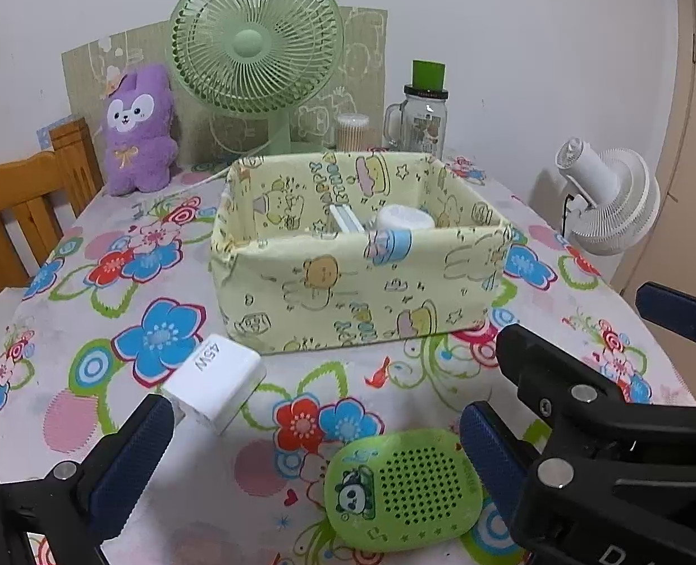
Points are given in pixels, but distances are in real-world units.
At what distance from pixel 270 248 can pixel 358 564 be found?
0.180m

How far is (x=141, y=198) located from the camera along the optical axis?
0.467m

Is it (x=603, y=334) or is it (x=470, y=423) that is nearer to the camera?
(x=470, y=423)

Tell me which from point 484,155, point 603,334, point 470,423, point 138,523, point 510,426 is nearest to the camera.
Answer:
point 470,423

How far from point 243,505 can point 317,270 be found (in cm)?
14.4

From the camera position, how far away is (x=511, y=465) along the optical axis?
73 millimetres

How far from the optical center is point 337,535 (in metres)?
0.151

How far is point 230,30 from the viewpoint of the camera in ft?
0.981

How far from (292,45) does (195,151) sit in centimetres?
32.9

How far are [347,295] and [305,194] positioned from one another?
0.484 feet

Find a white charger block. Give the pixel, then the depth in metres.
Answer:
(219, 382), 0.198 metres

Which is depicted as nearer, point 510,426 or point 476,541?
point 476,541

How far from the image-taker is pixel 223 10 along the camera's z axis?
0.285 meters

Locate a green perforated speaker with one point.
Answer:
(404, 491)

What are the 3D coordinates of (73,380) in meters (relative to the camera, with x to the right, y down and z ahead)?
(-0.223, 0.078, 0.208)

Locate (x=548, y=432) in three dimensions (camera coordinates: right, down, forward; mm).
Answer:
(148, 104, 201)

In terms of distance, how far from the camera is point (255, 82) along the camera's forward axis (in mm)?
349

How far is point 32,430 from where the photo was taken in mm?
164

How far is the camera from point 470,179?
550mm

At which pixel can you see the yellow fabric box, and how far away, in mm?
(356, 295), 217 mm
